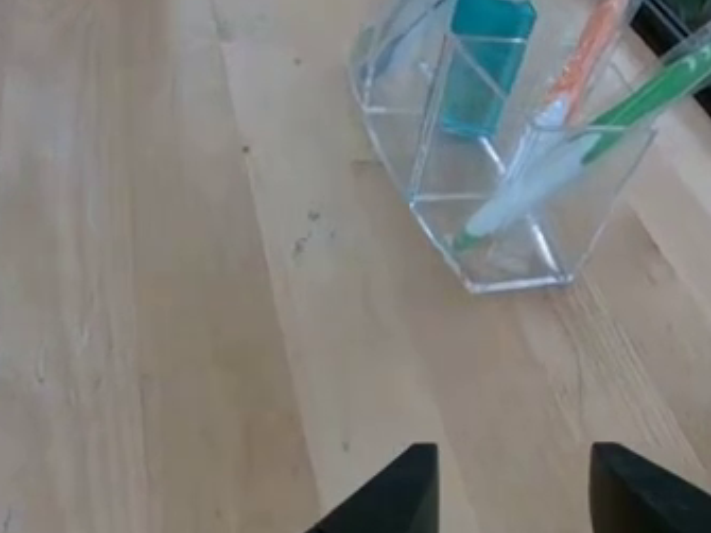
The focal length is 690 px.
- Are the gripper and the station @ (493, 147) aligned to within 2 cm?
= no
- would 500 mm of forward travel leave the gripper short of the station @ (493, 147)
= no
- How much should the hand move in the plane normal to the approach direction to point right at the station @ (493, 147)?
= right by 1.3 cm; up by 3.1 cm
